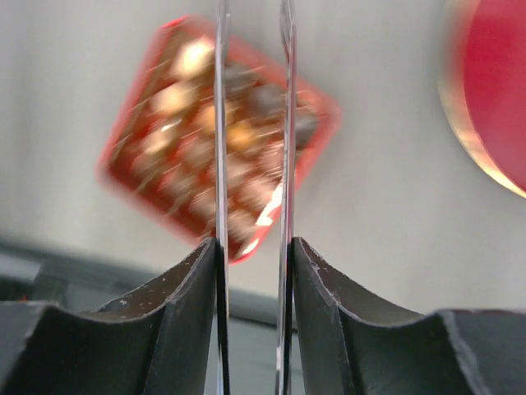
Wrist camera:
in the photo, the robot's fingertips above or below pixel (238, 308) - Above.
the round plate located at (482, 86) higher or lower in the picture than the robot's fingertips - Higher.
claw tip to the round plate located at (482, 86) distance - 295 millimetres.
